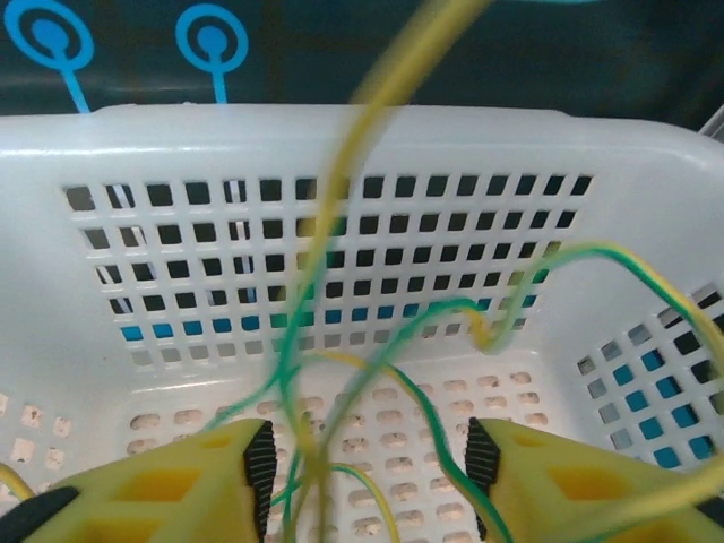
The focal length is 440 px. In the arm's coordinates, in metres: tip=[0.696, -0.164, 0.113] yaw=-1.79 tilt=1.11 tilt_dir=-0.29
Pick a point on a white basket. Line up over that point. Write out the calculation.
White basket: at (117, 192)
Going straight down, the gripper lands at: (337, 510)
Gap right in the picture ≈ -0.071 m
Gap up in the picture ≈ 0.064 m
Picture right, in the arm's axes = (cos(yaw), sin(yaw)) = (cos(-1.79), sin(-1.79)) = (-0.217, -0.976)
Picture up, in the arm's axes = (-sin(yaw), cos(yaw)) = (0.976, -0.217)
Move = gap right · picture right + gap up · picture up = -0.071 · (-0.217, -0.976) + 0.064 · (0.976, -0.217) = (0.078, 0.055) m
Goal = tip + move = (0.696, -0.164) + (0.078, 0.055) = (0.774, -0.109) m
Distance to move = √(0.078² + 0.055²) = 0.095 m
Lined up before the move (within 0.02 m)? 0.095 ≥ 0.02, so no
